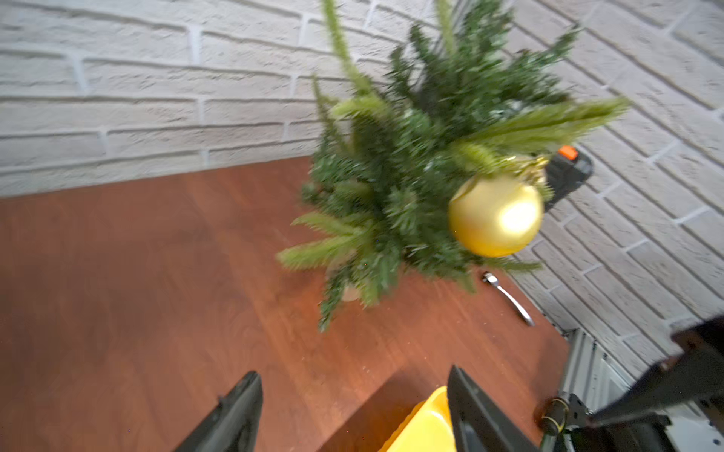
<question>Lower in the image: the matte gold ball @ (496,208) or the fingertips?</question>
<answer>The fingertips.</answer>
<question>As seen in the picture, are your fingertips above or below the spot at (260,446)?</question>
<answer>Above.</answer>
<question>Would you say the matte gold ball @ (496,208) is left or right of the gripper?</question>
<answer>Right.</answer>
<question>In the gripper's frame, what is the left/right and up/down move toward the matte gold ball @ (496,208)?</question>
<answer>9.2 cm to the right, 2.6 cm up.</answer>
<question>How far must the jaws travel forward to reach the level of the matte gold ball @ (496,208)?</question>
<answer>9.4 cm.</answer>
